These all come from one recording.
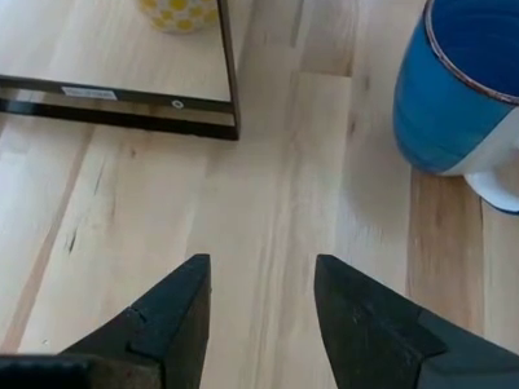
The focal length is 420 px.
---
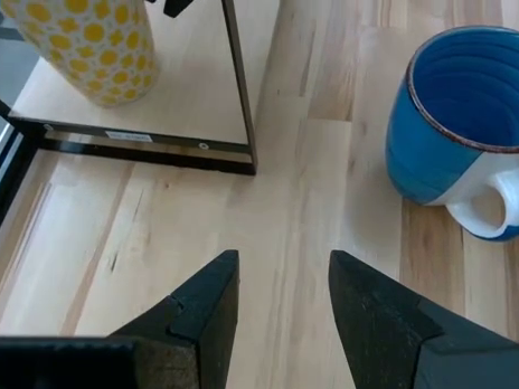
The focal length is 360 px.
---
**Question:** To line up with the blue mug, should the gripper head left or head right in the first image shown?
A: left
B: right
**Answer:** B: right

